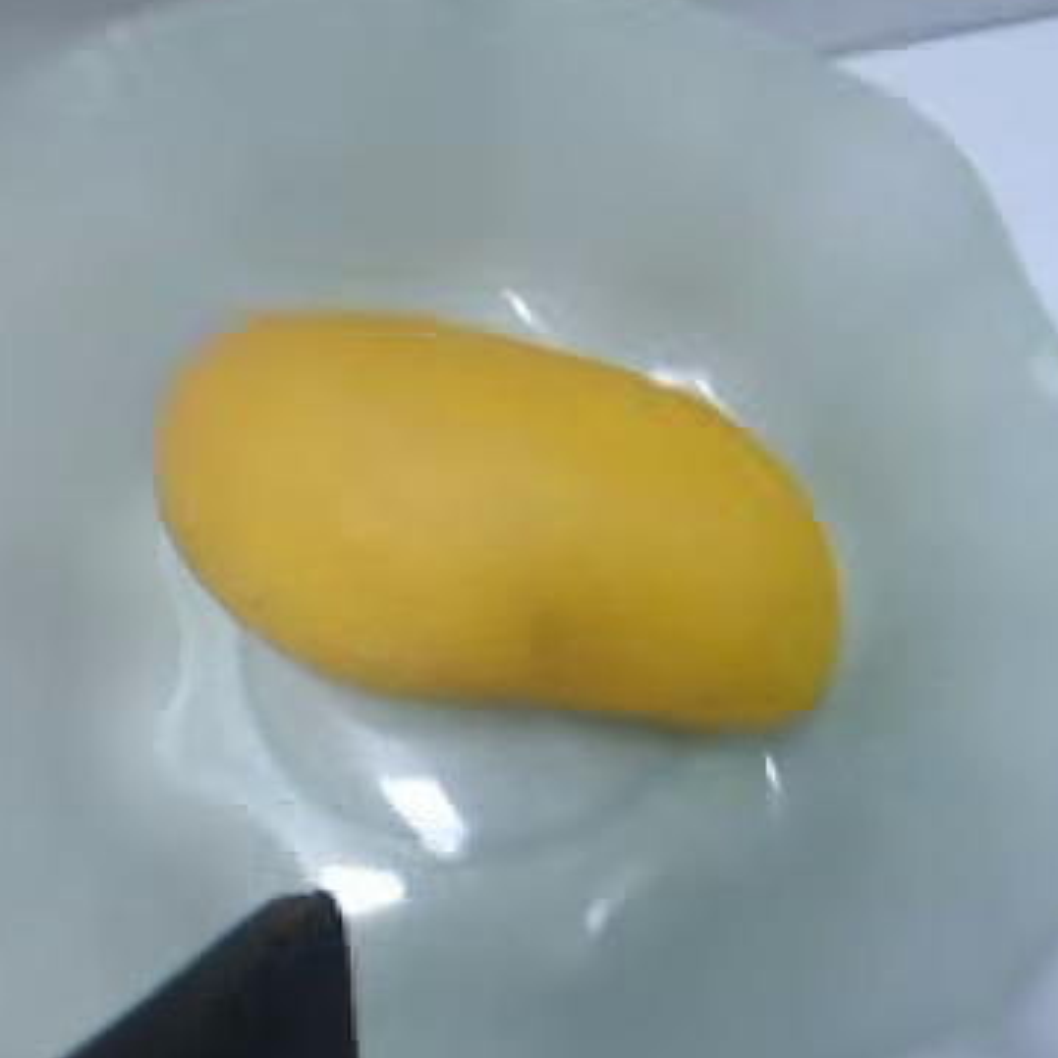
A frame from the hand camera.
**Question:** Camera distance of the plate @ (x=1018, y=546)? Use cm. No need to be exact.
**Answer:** 24 cm

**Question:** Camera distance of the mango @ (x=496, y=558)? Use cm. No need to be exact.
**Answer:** 21 cm

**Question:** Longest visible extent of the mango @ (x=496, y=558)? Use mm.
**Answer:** 107 mm

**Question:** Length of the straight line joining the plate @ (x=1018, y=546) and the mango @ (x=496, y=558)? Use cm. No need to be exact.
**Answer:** 9 cm

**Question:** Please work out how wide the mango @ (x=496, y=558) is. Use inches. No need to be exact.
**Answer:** 2 in

